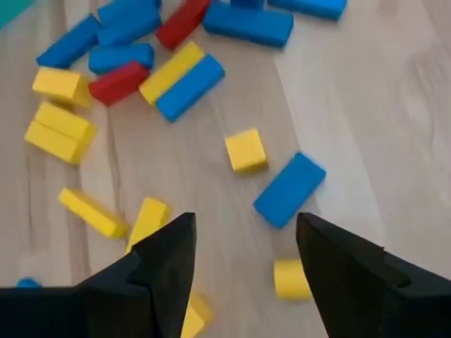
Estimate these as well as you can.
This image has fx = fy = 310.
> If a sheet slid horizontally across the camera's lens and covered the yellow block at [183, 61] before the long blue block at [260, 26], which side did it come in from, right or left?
left
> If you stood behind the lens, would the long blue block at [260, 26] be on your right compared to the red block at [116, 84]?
yes
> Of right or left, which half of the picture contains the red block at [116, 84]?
left
